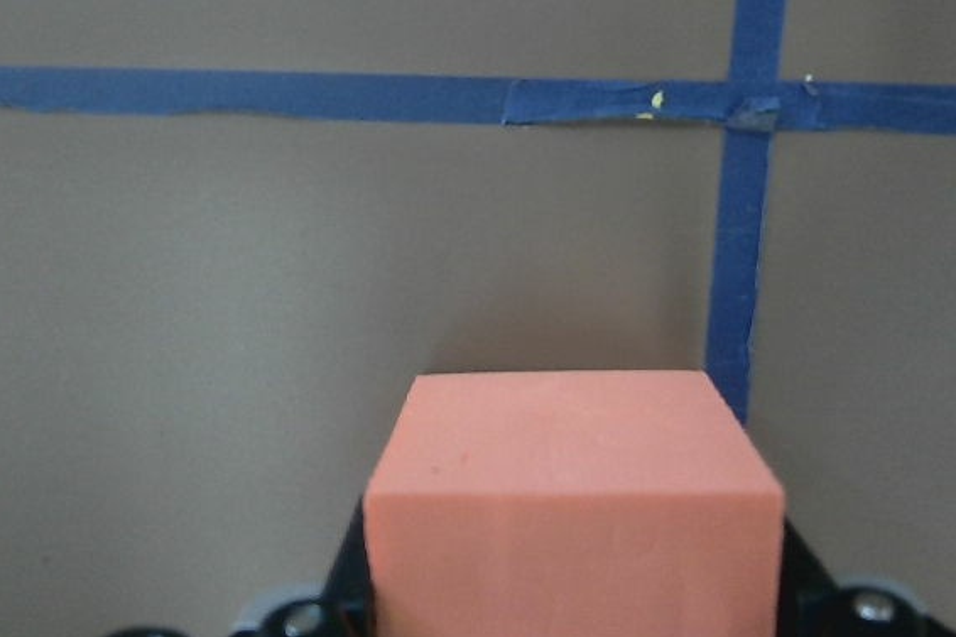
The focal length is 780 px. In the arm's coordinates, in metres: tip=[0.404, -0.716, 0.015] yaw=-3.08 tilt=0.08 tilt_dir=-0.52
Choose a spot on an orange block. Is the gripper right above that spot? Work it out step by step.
Orange block: pixel (563, 507)
Spot straight below the gripper: (560, 497)
Error right in the picture ≈ 0.001 m
Error up in the picture ≈ 0.023 m
Picture right, in the arm's axes = (cos(yaw), sin(yaw)) = (cos(-3.08), sin(-3.08)) = (-0.998, -0.062)
Picture up, in the arm's axes = (-sin(yaw), cos(yaw)) = (0.062, -0.998)
Move = error right × picture right + error up × picture up = 0.001 × (-0.998, -0.062) + 0.023 × (0.062, -0.998) = (0.000, -0.023) m
New position = tip + move = (0.404, -0.716) + (0.000, -0.023) = (0.404, -0.739) m
Length of the move = √(0.000² + (-0.023)²) = 0.023 m
Lined up (within 0.02 m)? 0.023 ≥ 0.02, so no
